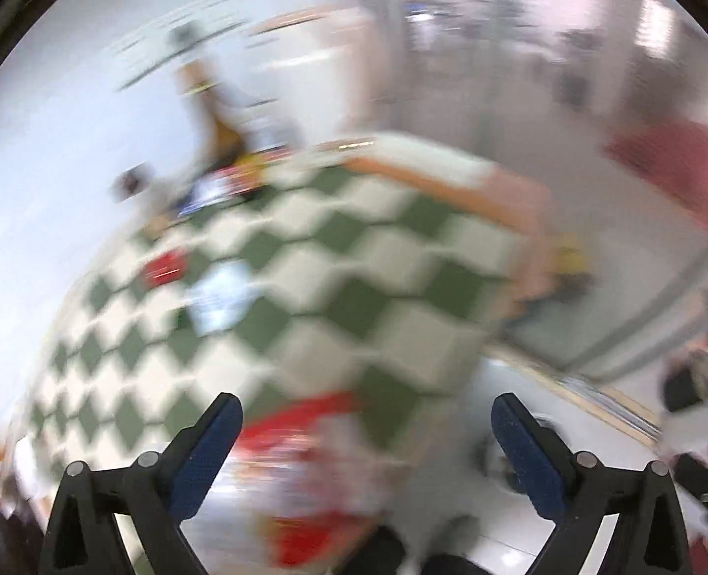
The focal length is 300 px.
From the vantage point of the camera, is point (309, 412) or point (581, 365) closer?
point (309, 412)

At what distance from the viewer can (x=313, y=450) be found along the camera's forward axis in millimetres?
239

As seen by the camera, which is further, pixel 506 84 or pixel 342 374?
pixel 506 84

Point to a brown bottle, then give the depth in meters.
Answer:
(220,124), 0.522 meters

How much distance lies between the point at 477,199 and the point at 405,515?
0.971 meters

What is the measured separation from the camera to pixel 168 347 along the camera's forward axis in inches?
13.64

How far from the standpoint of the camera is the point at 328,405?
264 millimetres

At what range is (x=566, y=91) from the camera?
331 millimetres

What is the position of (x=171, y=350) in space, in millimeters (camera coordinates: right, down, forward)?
(-243, 80, 343)

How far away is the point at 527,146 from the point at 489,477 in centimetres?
99.7

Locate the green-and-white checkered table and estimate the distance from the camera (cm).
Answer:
(313,287), 34.9 cm

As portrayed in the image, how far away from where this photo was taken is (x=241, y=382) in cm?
30.3

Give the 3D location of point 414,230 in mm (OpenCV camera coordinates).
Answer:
(76, -71, 369)

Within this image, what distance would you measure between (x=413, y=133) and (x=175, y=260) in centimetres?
56.7

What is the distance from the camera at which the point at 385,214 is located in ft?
1.287

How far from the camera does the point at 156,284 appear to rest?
0.408 m

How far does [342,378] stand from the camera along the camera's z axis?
0.936 feet

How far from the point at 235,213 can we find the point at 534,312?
2.791 ft
